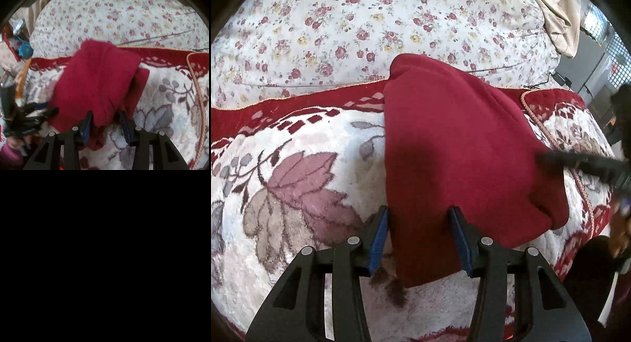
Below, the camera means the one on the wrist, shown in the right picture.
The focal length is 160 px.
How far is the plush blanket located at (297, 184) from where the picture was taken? ~133 mm
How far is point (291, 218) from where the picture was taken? ~112 mm
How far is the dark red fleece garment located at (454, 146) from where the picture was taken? ~139 mm
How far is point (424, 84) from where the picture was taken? ~164 mm
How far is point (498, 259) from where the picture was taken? ~61 mm
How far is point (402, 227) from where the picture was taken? ~118 mm
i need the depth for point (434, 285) ~115 mm
